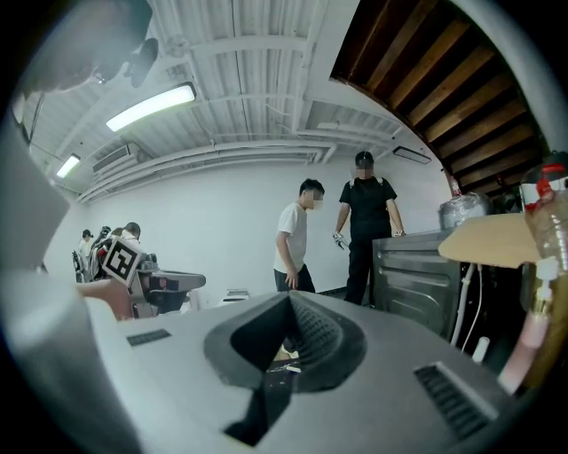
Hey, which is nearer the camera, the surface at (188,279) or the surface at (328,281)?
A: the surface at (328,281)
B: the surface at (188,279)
B
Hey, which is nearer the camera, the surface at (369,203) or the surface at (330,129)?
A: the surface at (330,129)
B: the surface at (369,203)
B
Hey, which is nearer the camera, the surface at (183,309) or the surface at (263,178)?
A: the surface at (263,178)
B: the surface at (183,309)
B
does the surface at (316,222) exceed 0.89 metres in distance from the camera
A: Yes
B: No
A
